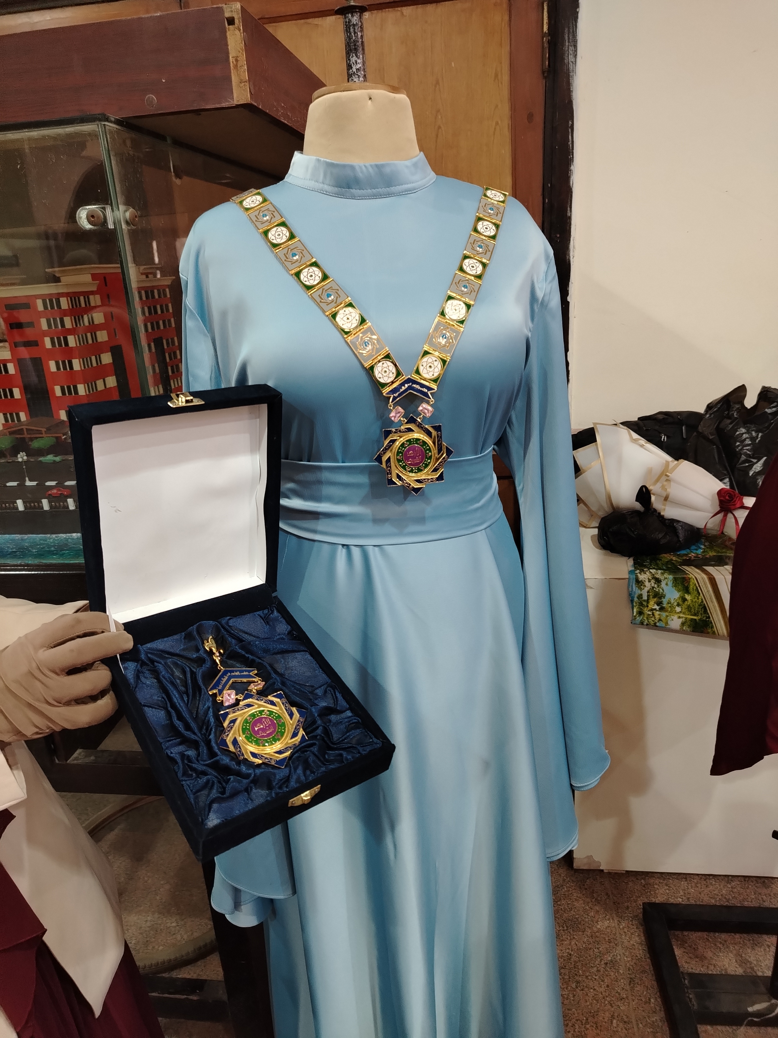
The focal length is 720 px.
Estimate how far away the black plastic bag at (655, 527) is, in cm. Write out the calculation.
Opposite edges: (597, 529), (702, 529)
True size ≈ 23.7 cm
Size in pixels = 702 − 597 = 105 px
Depth = focal length × true size / size in pixels = 720 × 23.7 / 105 = 162.5 cm
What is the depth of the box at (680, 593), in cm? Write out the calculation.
Opposite edges: (628, 581), (730, 581)
True size ≈ 22.1 cm
Size in pixels = 730 − 628 = 102 px
Depth = focal length × true size / size in pixels = 720 × 22.1 / 102 = 156.0 cm
